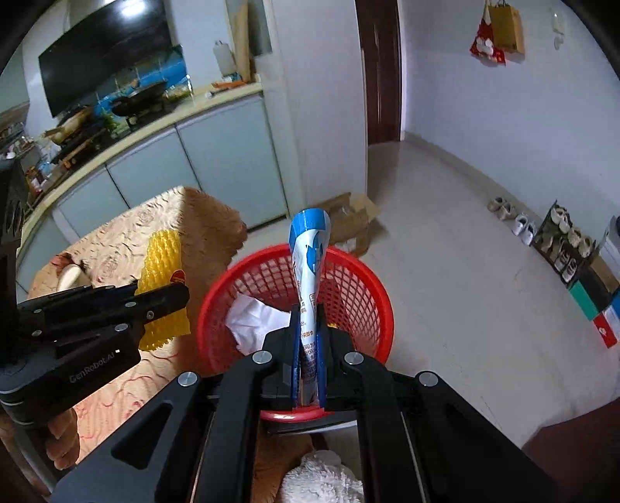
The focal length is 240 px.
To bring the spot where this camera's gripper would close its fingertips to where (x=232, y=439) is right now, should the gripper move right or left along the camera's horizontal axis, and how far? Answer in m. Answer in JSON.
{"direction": "left", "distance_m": 0.020}

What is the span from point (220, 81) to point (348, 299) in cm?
147.5

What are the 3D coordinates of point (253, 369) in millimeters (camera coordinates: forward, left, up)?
(72, 18, -39)

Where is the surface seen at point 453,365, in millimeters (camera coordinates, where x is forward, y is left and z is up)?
(715, -559, -428)

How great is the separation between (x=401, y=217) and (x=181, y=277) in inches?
51.06

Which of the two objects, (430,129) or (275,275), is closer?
(275,275)

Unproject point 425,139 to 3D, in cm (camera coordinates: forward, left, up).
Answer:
(175.5, -104.0, 101.5)

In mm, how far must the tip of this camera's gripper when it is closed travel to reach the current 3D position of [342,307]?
211

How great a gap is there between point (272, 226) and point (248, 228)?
13.9 cm

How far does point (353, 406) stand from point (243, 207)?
3.926 feet

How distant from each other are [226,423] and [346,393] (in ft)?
0.126

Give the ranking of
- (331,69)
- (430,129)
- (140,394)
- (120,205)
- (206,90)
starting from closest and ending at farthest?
(140,394) → (331,69) → (120,205) → (206,90) → (430,129)

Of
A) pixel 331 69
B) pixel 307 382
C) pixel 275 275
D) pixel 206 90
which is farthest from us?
pixel 206 90

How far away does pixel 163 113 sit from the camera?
79.5 cm

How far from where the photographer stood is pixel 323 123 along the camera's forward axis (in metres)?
0.765

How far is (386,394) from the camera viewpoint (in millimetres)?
60

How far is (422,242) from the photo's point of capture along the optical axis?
1.129 m

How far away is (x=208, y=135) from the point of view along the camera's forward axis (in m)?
0.846

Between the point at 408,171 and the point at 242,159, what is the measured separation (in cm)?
121.4

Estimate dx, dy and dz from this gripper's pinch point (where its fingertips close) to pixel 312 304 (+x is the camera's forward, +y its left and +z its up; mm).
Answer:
(-28, -1, 15)

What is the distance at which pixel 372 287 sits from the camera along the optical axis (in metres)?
0.248

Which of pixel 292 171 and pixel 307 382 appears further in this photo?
pixel 292 171

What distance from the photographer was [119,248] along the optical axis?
346mm

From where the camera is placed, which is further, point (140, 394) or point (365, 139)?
point (365, 139)

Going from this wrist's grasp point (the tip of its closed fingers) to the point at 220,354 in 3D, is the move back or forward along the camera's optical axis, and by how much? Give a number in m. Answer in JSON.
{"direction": "forward", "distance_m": 0.106}

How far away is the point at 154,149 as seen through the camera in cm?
76.8

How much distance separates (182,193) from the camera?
430 mm
